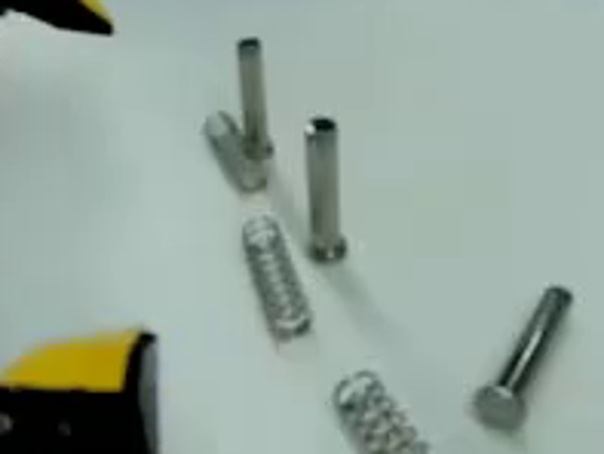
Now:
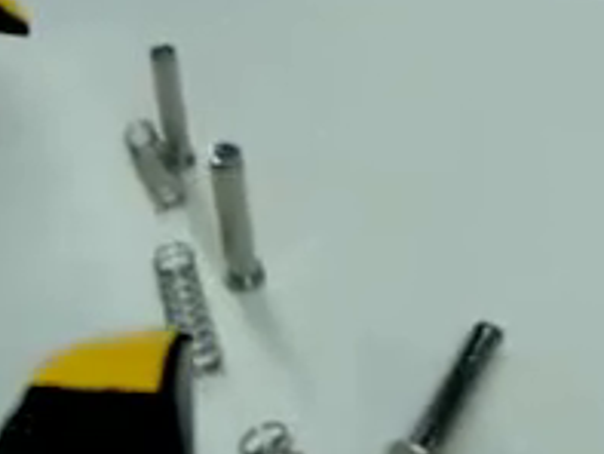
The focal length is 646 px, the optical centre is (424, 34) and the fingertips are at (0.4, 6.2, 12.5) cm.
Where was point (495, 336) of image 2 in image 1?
[565, 299]
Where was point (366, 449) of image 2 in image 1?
[452, 397]
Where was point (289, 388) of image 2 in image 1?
[376, 344]
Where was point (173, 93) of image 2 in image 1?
[256, 85]
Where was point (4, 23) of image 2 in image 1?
[88, 22]
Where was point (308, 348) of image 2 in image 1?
[390, 311]
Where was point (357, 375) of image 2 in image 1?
[439, 334]
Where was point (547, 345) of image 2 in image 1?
[603, 321]
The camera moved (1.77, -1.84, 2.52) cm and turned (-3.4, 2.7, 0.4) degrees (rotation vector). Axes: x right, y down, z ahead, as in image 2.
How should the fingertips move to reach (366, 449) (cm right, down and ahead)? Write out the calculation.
Same point in image 1: (452, 397)
Lens distortion: too large to triangulate
Depth ≈ 16.1 cm
Right of the camera ≈ -1.7 cm
Down from the camera ≈ 12.2 cm
From the fingertips = (right, down, depth) - fingertips = (-1.7, 12.2, 16.1) - (0.4, 6.2, 12.5) = (-2.1, 6.0, 3.6) cm
Would the fingertips close on that exact spot? no
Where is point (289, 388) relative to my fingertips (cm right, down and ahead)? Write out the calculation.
Same point in image 1: (376, 344)
Lens distortion: too large to triangulate
Depth ≈ 17.9 cm
Right of the camera ≈ -4.3 cm
Down from the camera ≈ 11.2 cm
From the fingertips = (right, down, depth) - fingertips = (-4.3, 11.2, 17.9) - (0.4, 6.2, 12.5) = (-4.7, 5.0, 5.4) cm
Would the fingertips close on that exact spot? no
